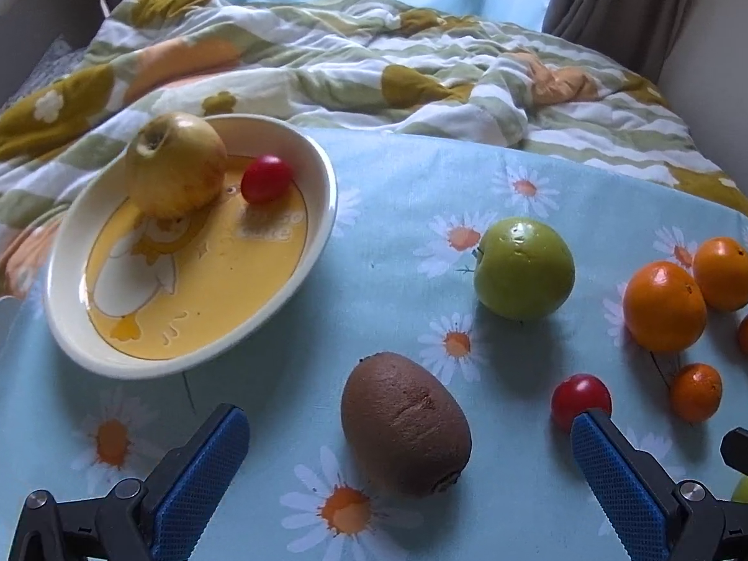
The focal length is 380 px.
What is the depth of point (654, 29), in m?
0.879
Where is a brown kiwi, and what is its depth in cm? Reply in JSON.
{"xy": [406, 430], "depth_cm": 14.0}
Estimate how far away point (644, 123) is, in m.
0.701
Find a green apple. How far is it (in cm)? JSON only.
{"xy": [523, 276], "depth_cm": 17.5}
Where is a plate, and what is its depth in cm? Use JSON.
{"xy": [85, 332], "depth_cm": 15.9}
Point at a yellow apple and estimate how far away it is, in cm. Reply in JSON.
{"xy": [174, 158], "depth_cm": 18.0}
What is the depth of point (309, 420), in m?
0.173
